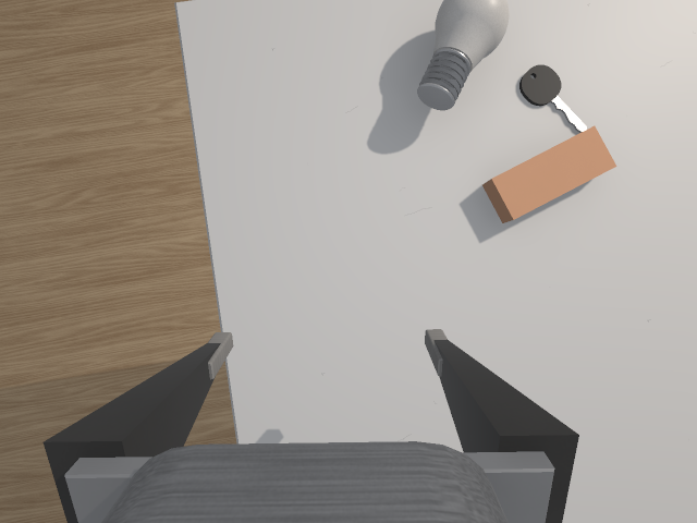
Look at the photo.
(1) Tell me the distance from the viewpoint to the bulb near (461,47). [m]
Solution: 0.216 meters.
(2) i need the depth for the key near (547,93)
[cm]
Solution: 24.9 centimeters.
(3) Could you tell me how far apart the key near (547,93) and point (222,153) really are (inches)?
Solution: 8.9 inches.
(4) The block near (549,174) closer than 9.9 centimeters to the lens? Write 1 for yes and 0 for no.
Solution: 0
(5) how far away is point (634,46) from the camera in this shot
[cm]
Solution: 25.5 centimeters.
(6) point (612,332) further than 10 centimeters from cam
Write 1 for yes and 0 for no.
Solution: 1
